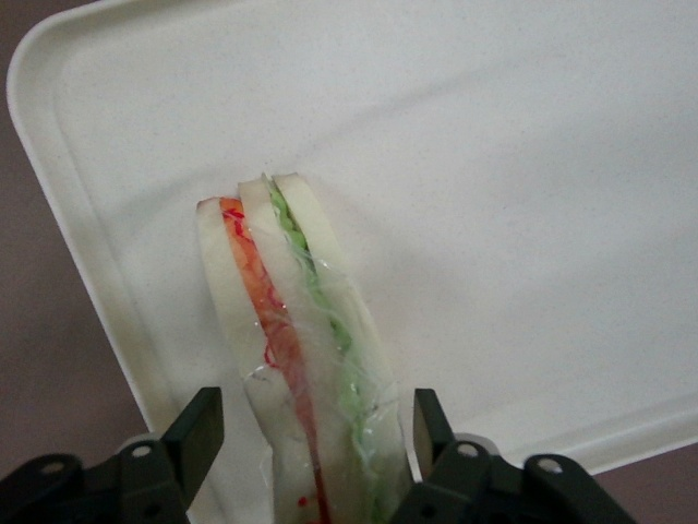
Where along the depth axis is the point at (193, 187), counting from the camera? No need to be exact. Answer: Its depth is about 19 cm.
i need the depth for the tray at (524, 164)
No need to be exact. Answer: Depth: 19 cm.
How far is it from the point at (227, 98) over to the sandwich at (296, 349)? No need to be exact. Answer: Straight line: 11 cm.
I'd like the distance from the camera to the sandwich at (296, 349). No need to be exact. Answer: I'd say 14 cm.
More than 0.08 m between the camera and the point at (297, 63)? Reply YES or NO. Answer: YES.
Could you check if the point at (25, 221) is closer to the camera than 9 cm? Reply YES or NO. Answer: NO.
